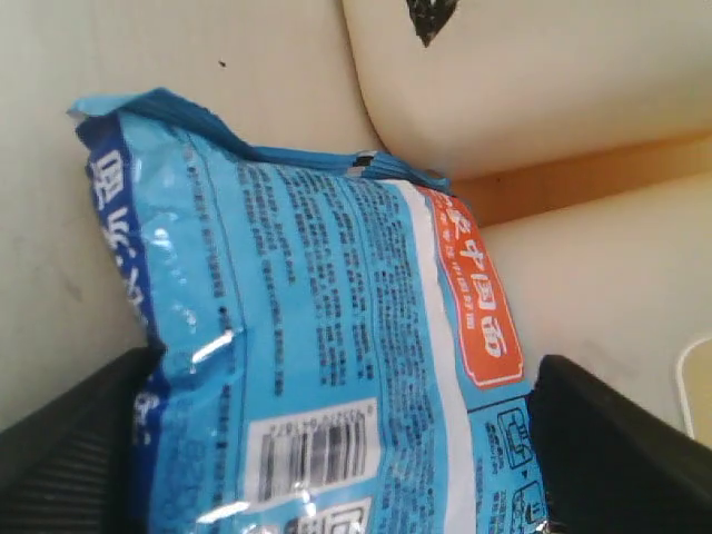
- So how far is the packet at pixel (335, 323) from the spot at (433, 120)? Answer in centimeters. Just the number.
= 11.4
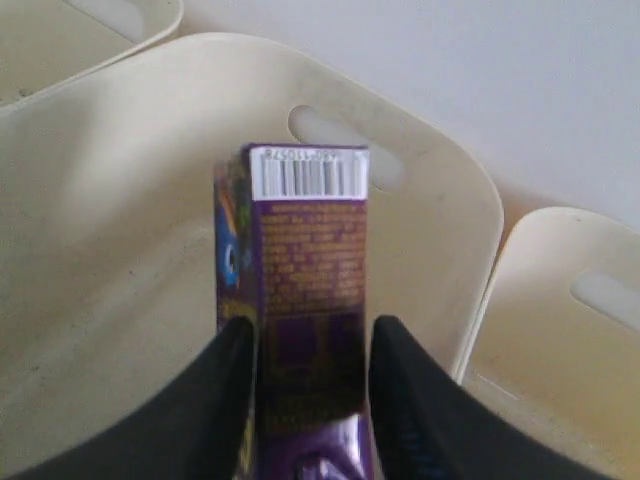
- So how far is the spot at (127, 445) from the purple carton at pixel (309, 260)? Answer in centimeters. Just the number.
= 5.1
